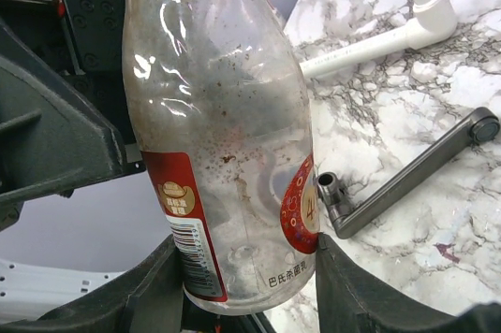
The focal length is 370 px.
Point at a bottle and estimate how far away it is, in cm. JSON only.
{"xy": [213, 80], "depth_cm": 10.0}
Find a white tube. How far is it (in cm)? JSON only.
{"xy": [390, 42], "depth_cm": 42.6}
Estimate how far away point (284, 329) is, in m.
0.47
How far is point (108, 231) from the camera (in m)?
0.76
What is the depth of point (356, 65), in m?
0.51
